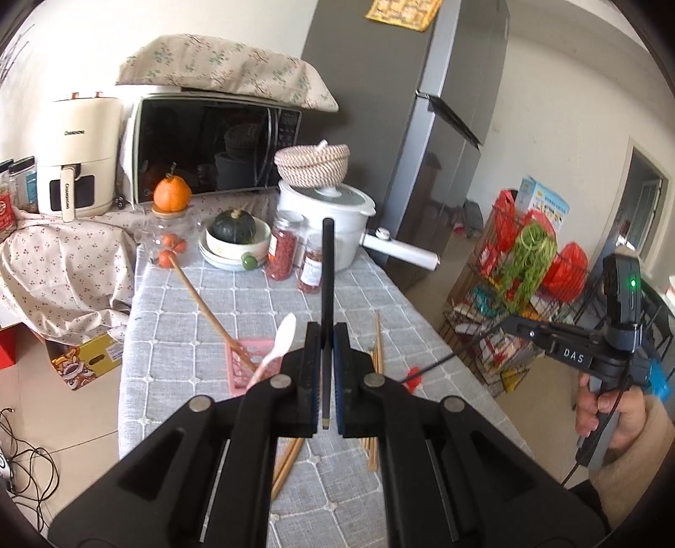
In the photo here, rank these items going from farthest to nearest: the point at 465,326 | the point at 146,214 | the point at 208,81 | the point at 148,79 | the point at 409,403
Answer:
the point at 465,326, the point at 146,214, the point at 208,81, the point at 148,79, the point at 409,403

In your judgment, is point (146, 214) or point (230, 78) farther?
point (146, 214)

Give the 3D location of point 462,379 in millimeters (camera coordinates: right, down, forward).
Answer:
(264, 222, 418)

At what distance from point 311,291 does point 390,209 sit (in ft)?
1.218

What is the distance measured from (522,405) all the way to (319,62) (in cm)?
153.8

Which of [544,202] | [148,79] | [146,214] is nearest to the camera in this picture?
[148,79]

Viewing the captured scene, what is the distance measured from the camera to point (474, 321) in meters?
0.660

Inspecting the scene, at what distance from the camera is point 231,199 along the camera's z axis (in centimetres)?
68.9

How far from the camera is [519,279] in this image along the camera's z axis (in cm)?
46.2

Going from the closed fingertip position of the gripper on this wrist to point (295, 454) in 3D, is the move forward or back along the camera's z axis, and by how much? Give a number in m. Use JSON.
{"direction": "forward", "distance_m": 0.128}

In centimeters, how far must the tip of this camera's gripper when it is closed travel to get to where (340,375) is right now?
5.0

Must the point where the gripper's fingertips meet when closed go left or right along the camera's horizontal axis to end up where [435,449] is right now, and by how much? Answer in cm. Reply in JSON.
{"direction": "right", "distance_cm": 3.3}

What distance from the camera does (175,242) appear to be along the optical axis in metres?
0.537

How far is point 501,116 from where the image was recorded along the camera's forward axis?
2.038 m

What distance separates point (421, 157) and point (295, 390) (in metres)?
0.713

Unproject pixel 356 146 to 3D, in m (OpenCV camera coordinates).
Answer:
(0.098, -0.381, 0.767)

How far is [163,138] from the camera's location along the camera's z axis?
43.2 centimetres

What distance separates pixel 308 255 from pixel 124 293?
481 mm

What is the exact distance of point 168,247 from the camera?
52.7cm

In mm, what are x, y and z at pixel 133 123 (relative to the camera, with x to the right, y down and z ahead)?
(-407, -302, 374)

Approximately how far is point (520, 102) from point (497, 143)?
617 millimetres

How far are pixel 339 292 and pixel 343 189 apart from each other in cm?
27.2

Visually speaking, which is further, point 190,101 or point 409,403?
point 190,101

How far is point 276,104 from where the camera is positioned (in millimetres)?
587

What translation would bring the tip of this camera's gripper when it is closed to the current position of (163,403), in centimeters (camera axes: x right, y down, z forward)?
(-22.2, 15.3, 13.5)

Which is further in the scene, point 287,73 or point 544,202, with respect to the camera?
point 544,202

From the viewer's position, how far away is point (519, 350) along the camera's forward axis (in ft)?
1.696
